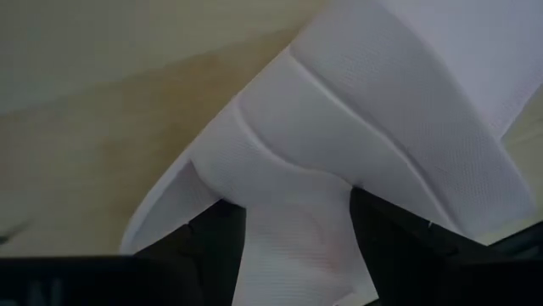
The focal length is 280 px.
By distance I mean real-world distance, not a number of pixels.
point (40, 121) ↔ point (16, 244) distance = 6.6 centimetres
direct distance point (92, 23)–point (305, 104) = 10.4 centimetres
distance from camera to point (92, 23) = 12.4 centimetres
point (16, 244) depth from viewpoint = 13.9 centimetres
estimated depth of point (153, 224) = 11.6 centimetres
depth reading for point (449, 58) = 12.9 centimetres
